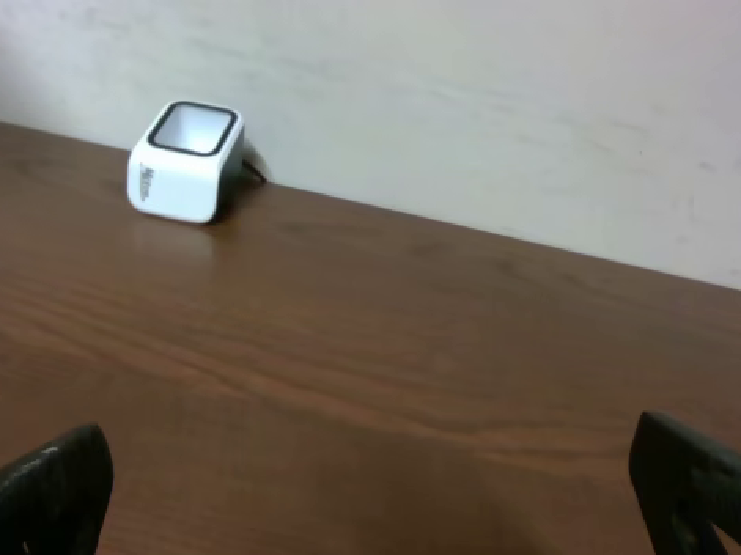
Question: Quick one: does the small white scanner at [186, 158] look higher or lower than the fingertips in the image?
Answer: Higher.

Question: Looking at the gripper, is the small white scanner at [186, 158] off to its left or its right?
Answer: Left.

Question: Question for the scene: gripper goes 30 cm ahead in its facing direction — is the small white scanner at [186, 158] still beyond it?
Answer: Yes.

